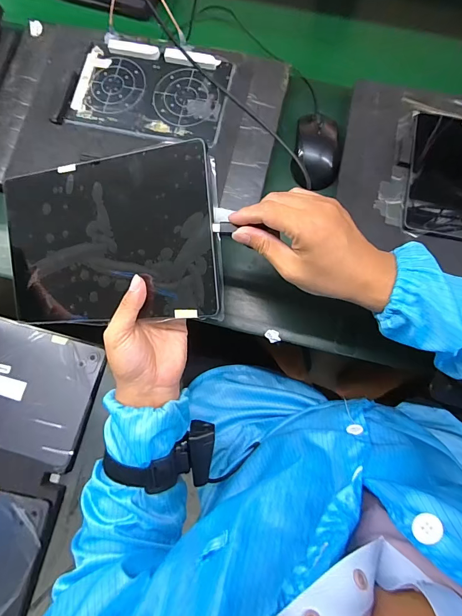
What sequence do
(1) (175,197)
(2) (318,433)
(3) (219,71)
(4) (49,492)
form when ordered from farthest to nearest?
(4) (49,492)
(3) (219,71)
(2) (318,433)
(1) (175,197)

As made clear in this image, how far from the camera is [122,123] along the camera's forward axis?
0.465 m

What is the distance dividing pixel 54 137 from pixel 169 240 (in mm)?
276

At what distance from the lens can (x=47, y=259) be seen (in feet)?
1.285

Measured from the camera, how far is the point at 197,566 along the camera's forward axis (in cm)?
27.8

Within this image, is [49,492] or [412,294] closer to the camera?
[412,294]

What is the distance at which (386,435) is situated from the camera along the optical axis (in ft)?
1.372

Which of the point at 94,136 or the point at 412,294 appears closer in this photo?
the point at 412,294

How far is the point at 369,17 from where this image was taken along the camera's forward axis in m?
0.651

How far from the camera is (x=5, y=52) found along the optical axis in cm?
48.8

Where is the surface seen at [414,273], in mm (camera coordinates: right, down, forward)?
(162, -32, 297)

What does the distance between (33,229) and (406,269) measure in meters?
0.390

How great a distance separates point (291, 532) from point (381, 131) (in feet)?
1.552

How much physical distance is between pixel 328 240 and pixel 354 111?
0.940 ft

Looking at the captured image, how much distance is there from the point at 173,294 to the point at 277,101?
315 mm

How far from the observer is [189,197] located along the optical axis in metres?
0.326

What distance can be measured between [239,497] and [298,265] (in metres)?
0.210

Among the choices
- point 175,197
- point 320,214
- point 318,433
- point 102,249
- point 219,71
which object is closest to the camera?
point 320,214

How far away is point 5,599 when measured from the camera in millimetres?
473

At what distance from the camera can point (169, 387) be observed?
1.251 ft

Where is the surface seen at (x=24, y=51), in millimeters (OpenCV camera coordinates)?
(-292, -366, 491)

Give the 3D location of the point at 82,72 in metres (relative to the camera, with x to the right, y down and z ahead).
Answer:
(-0.205, -0.329, 0.476)

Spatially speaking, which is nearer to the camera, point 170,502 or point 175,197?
point 175,197
